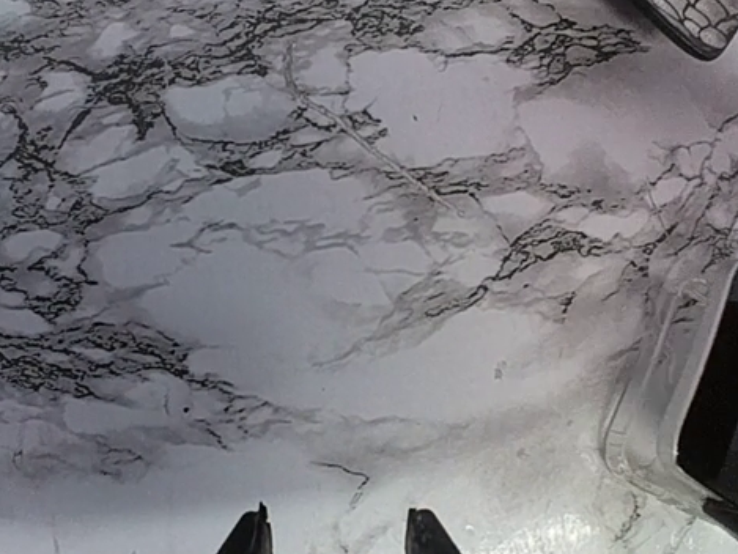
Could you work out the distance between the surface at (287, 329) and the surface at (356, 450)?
~4 cm
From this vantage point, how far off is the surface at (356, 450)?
It's 15 cm away.
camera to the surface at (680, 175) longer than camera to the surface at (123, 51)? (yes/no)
Yes.
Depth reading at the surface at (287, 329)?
Its depth is about 15 cm.
